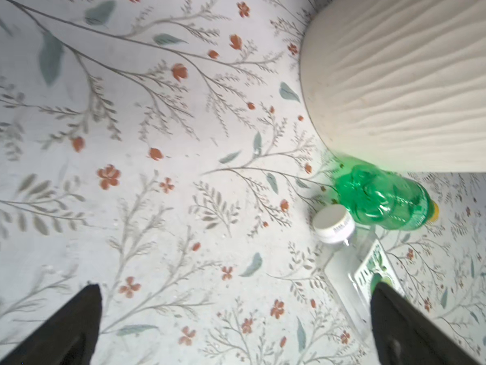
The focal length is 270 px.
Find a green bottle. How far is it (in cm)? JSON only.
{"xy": [384, 200], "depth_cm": 28.6}
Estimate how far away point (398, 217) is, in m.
0.30
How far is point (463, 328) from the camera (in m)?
0.44
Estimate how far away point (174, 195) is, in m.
0.23
